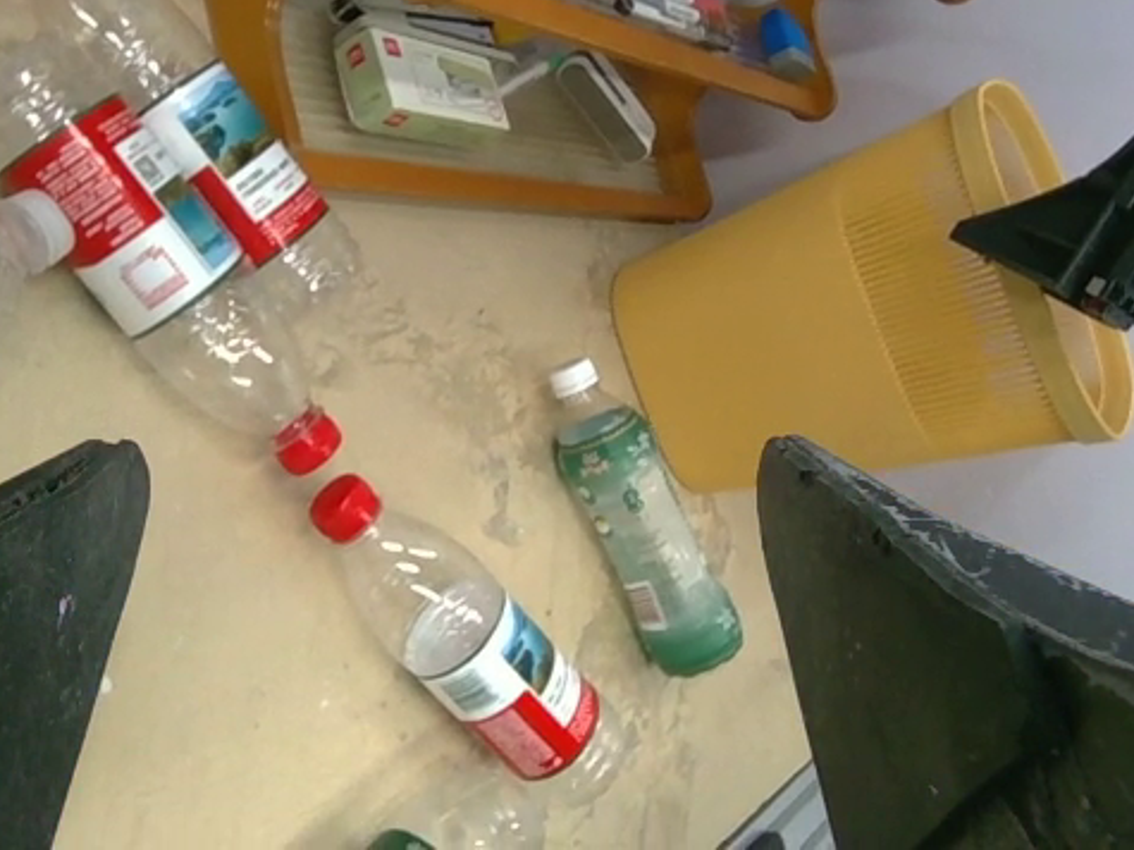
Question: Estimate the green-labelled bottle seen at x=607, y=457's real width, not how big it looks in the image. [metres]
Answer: about 0.054 m

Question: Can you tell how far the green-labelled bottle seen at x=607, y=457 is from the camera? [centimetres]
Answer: about 66.0 cm

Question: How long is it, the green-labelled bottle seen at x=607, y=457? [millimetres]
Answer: about 218 mm

